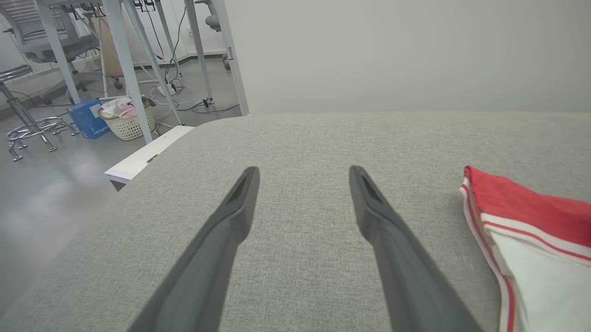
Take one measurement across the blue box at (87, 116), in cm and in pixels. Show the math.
True span ≈ 23.0 cm
Edge pixels: (82, 101), (96, 138)
Apparent span = √((96 − 82)² + (138 − 101)²) = 40 px
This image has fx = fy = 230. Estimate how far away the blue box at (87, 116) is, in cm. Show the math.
Distance = focal length × true span / apparent span = 230 × 23.0 / 40 = 132.2 cm
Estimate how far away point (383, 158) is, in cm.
30.0
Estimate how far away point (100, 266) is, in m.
0.222
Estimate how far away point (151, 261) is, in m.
0.221
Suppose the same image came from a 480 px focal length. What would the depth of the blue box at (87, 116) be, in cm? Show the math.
Distance = focal length × true span / apparent span = 480 × 23.0 / 40 = 276.0 cm
